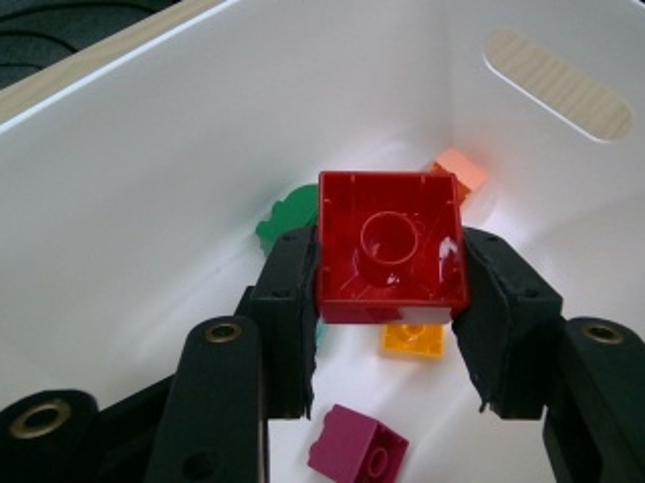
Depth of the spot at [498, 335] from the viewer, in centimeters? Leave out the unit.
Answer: 7.5
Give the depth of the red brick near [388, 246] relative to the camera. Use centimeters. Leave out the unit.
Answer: 9.9
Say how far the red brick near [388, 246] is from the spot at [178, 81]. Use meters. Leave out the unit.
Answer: 0.109
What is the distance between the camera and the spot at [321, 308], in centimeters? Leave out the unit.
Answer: 9.2
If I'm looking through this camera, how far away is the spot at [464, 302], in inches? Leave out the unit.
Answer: 3.4
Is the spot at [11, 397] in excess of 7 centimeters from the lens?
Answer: yep
